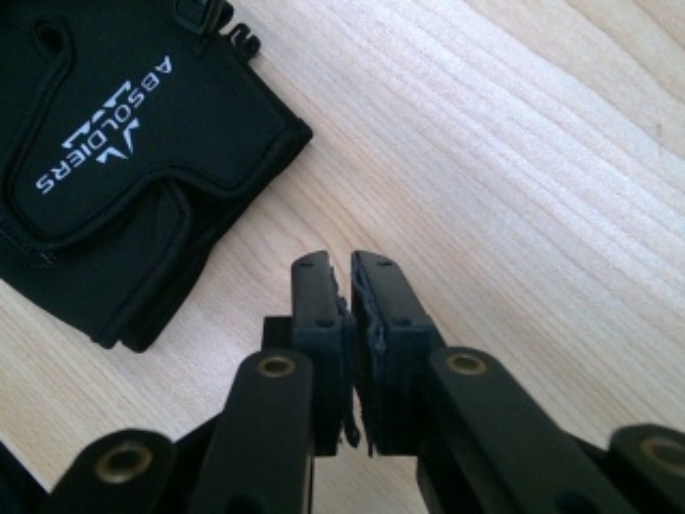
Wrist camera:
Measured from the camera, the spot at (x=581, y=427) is 14.8 cm away.
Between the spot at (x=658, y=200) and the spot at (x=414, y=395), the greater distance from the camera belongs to the spot at (x=658, y=200).
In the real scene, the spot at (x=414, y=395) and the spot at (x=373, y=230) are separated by 7.7 cm, point to point.
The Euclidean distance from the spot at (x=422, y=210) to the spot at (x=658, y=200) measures 7.1 cm.
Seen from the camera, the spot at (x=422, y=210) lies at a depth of 15.0 cm.
